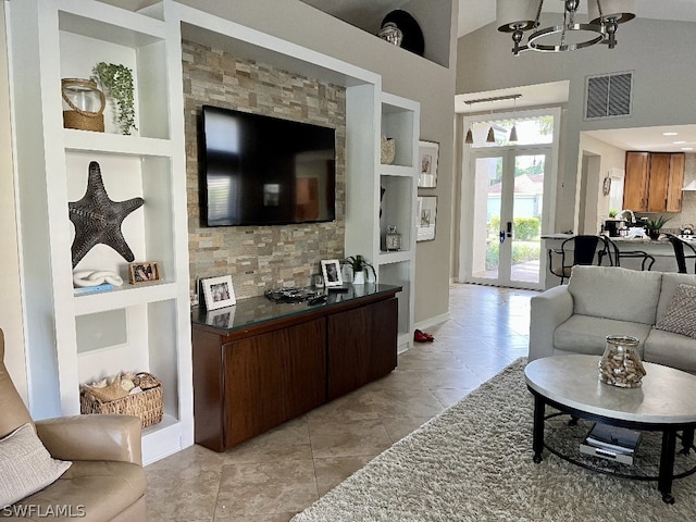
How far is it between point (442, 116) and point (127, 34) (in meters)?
3.73

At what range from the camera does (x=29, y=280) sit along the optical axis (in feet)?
8.08

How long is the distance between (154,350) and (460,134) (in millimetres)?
6985

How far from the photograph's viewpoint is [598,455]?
100.0 inches

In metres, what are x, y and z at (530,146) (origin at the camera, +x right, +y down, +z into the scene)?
(2.84, -1.79, 8.09)

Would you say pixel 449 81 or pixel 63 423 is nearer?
pixel 63 423

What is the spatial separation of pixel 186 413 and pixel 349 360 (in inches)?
47.9

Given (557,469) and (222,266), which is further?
(222,266)

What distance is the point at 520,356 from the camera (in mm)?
4727

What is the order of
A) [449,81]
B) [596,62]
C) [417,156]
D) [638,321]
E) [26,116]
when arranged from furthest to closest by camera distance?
[596,62] → [449,81] → [417,156] → [638,321] → [26,116]

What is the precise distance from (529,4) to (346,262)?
2.27m

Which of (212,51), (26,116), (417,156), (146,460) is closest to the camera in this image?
(26,116)

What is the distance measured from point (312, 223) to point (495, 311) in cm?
350

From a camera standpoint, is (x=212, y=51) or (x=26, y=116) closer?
(x=26, y=116)

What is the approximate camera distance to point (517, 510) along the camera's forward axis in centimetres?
230

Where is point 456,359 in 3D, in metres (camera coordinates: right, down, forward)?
(0.97, 0.88, 4.64)

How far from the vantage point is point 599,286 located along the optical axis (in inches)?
162

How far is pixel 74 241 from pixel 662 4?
252 inches

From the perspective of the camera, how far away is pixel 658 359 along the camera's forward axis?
3389 millimetres

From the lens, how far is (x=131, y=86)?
2.80 m

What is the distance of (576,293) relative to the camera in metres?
4.18

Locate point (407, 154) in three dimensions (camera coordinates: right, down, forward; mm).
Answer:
(543, -972, 4766)

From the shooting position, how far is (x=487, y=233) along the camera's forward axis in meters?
8.73
